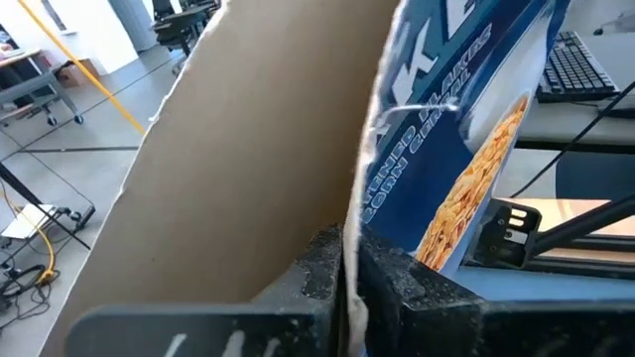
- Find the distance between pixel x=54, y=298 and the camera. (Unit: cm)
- 183.8 cm
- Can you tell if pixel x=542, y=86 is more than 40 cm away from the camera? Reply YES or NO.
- YES
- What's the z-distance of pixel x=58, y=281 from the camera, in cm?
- 195.1 cm
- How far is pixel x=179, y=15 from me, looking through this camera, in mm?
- 3562 mm
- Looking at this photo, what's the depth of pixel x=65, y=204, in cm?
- 256.5 cm
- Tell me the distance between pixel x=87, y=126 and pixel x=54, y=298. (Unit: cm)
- 288.3 cm
